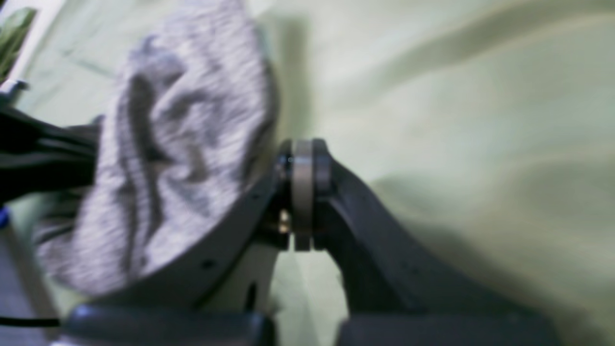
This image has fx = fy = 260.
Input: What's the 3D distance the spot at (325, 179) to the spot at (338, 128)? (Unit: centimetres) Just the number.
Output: 10.1
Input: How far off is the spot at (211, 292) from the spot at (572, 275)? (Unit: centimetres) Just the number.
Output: 15.6
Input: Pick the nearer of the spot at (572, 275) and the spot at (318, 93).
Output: spot at (572, 275)
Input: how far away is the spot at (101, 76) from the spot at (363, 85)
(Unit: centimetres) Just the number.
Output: 32.2
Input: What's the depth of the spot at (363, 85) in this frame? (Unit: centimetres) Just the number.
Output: 18.6
